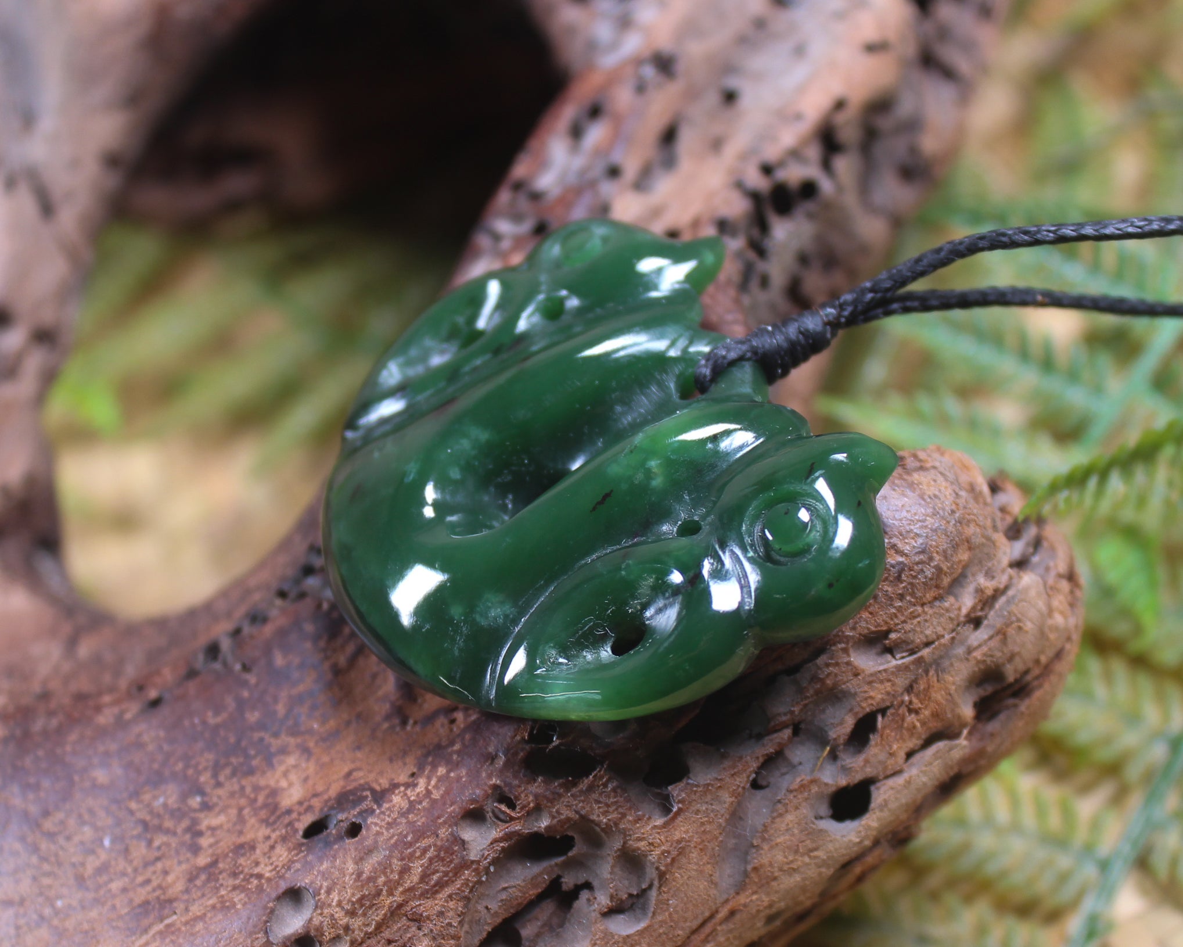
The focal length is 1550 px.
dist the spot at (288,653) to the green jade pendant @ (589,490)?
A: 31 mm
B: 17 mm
A
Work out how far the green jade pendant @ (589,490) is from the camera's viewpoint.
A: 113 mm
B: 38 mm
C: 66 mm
A
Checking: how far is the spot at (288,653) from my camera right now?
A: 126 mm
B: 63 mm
A
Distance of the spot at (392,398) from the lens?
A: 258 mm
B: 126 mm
B
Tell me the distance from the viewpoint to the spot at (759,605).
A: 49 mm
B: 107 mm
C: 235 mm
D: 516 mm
B
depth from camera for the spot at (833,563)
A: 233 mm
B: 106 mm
B
